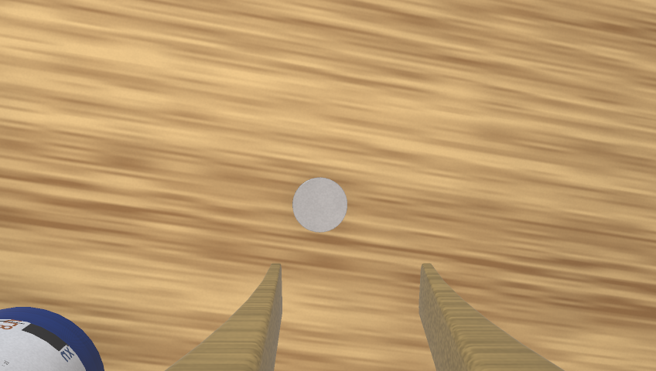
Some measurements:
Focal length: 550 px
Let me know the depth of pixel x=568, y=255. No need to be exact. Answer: 9 inches
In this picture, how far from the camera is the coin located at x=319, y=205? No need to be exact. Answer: 8 inches
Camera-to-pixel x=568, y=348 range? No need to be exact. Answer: 9 inches
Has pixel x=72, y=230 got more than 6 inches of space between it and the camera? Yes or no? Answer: yes
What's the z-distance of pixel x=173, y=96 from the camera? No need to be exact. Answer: 8 inches
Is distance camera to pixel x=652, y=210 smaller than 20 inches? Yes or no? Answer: yes
